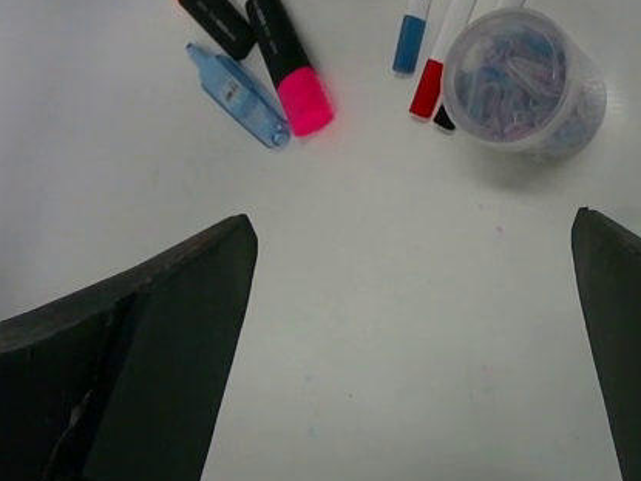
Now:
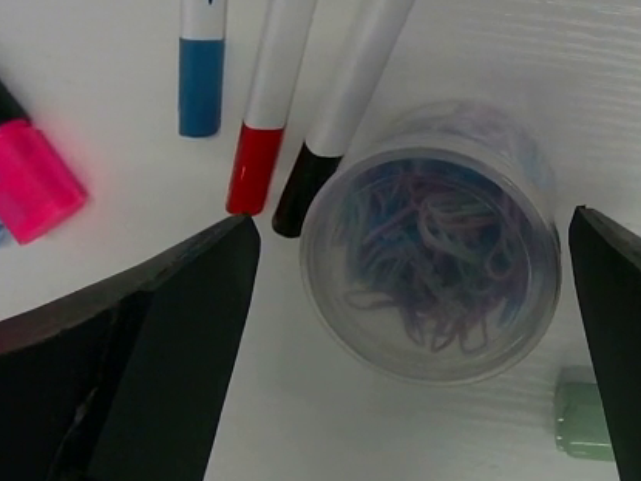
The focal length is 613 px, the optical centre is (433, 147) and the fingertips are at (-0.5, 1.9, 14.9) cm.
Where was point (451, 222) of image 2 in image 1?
[527, 72]
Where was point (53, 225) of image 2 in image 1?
[313, 131]
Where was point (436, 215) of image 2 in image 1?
[518, 65]
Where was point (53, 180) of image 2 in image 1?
[320, 100]
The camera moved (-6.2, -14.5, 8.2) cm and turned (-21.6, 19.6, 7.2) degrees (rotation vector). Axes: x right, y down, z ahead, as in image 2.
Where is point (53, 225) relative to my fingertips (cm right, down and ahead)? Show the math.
Match in image 1: (313, 131)
Lens distortion: small
Corrected for the turn = (313, 131) rotated by (21.6, -19.6, -7.2) degrees = (26, -102)
Disparity in y = -102 − 225 = -327 px
Pixels from centre = -102 − 147 = -249 px
Depth = (focal length × move down − pixels from centre × move ahead) ÷ disparity = (613 × (-14.5) − (-249) × 8.2) ÷ (-327) = (-8888.5 − (-2041.8)) ÷ (-327) = -6846.7 ÷ (-327) = 20.9 cm
Right of the camera ≈ -13.2 cm
Down from the camera ≈ 2.7 cm
Offset = (right, down, depth) − fingertips = (-13.2, 2.7, 20.9) − (-0.5, 1.9, 14.9) = (-12.7, 0.8, 6.0) cm
Between the fingers? no
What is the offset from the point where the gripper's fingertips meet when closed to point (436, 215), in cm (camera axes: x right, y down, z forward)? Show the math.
Match in image 1: (518, 65)
Lens distortion: small
Corrected for the turn = (518, 65) rotated by (21.6, -19.6, -7.2) degrees = (272, -199)
Disparity in y = -199 − 215 = -414 px
Pixels from centre = -199 − 147 = -346 px
Depth = (focal length × move down − pixels from centre × move ahead) ÷ disparity = (613 × (-14.5) − (-346) × 8.2) ÷ (-414) = (-8888.5 − (-2837.2)) ÷ (-414) = -6051.3 ÷ (-414) = 14.6 cm
Right of the camera = (x − centre x) × depth ÷ focal length = (436 − 433) × 14.6 ÷ 613 = 0.1 cm
Down from the camera = (y − centre y) × depth ÷ focal length = (215 − 147) × 14.6 ÷ 613 = 1.6 cm
Offset = (right, down, depth) − fingertips = (0.1, 1.6, 14.6) − (-0.5, 1.9, 14.9) = (0.6, -0.3, -0.3) cm
Between the fingers? yes
